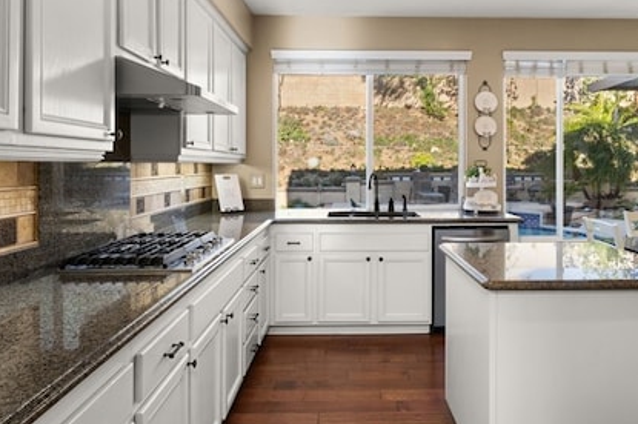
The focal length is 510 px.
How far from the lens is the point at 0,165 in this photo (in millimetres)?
1776

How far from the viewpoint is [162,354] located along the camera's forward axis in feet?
5.21

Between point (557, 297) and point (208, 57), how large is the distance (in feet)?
7.79

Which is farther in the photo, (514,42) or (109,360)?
(514,42)

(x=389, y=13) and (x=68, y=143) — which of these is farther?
(x=389, y=13)

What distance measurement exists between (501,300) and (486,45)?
3.20 metres

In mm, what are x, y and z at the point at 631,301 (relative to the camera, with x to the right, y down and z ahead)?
(1110, 318, 1753)

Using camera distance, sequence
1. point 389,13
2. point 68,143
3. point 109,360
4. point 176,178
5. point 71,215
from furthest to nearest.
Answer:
point 389,13, point 176,178, point 71,215, point 68,143, point 109,360

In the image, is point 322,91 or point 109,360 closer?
point 109,360

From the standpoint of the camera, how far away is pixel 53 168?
6.73 ft

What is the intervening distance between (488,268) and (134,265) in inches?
52.6

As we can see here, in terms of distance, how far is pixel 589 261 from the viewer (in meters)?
2.05

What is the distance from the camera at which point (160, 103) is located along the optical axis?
2.18 m

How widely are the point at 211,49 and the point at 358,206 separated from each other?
1.95m

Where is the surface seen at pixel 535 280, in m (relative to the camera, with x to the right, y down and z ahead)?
(0.76, 0.24, 1.75)

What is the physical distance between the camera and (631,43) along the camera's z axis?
419 centimetres

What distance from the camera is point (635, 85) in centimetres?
435

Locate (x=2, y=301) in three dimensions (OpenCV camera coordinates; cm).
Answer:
(-91, 25, 155)

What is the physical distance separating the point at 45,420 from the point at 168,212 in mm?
2390

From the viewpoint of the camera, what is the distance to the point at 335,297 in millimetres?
3889

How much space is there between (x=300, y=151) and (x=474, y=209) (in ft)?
5.22

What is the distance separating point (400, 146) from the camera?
448cm

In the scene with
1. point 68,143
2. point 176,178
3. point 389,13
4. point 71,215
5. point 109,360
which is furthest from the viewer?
point 389,13
